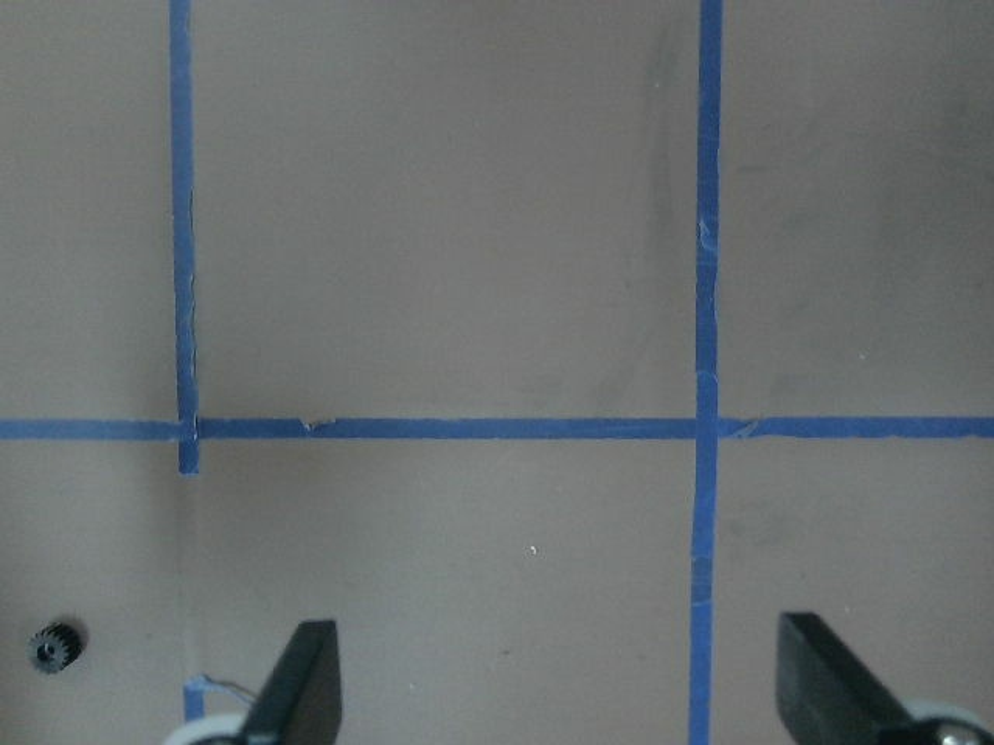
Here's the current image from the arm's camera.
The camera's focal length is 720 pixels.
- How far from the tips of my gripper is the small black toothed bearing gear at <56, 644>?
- 30.1 cm
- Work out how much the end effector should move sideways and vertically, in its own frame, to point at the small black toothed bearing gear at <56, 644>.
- left 22.6 cm, then down 9.4 cm
